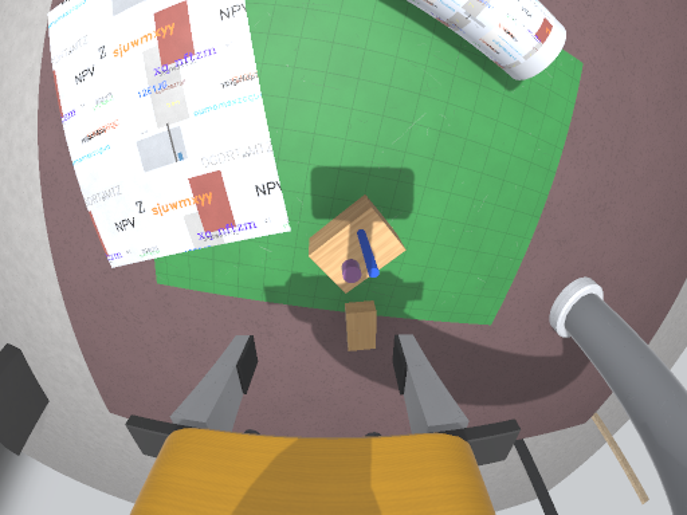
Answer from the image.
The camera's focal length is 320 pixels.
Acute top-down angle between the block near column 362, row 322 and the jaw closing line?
88°.

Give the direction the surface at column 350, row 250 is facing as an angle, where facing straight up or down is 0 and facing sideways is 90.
0°.

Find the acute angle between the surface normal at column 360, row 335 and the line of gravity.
0°.

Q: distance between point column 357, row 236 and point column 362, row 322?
10 cm.

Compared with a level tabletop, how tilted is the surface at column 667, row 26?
0°.

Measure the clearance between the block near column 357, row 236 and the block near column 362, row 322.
4 cm.

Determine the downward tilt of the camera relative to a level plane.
62°.

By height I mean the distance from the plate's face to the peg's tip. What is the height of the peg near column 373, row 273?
6 cm.

